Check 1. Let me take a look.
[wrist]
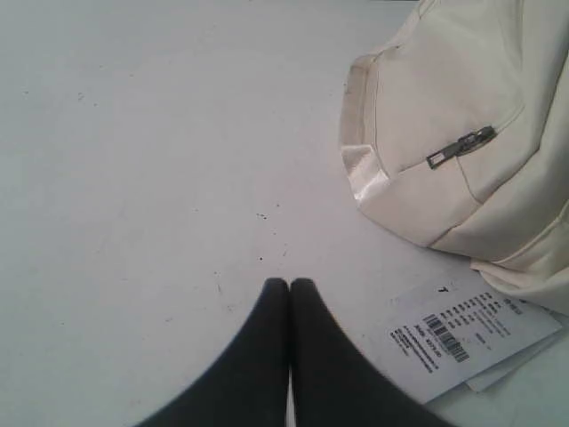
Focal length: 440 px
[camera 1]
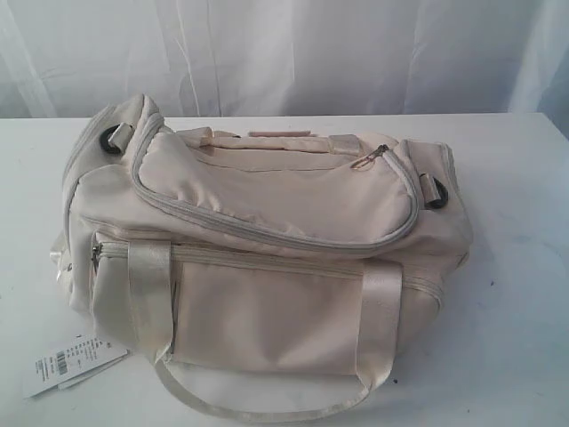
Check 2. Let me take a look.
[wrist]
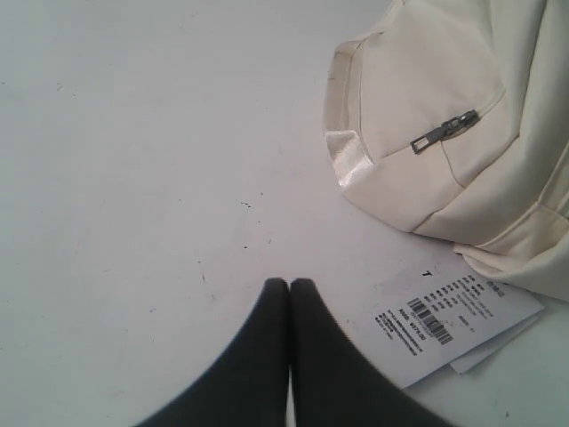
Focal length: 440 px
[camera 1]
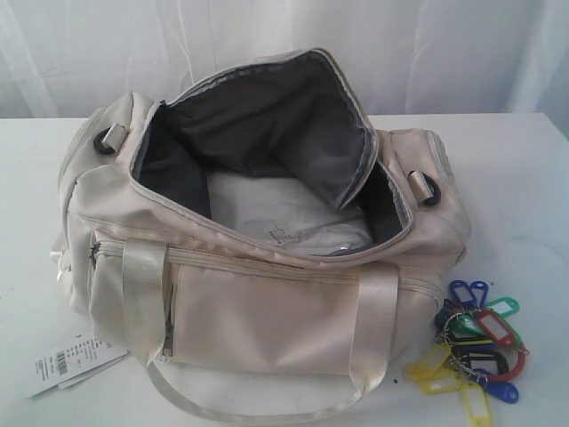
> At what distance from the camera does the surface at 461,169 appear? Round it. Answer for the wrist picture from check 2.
24 cm
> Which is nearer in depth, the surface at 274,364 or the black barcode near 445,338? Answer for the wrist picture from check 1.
The surface at 274,364
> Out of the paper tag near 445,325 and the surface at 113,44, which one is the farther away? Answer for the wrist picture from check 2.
The surface at 113,44
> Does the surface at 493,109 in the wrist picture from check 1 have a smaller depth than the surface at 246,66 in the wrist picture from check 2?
Yes
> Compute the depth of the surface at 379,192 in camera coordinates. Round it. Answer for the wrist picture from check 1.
30 cm
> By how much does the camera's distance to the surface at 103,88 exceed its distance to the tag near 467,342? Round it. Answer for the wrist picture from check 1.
22 cm
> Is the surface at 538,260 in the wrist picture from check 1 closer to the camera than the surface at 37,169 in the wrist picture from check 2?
Yes
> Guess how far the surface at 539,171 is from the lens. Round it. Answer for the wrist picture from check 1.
21 cm
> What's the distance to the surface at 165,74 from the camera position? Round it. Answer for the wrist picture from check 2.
46 cm
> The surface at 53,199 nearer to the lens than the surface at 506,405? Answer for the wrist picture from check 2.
No
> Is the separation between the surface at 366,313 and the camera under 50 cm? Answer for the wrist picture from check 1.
Yes
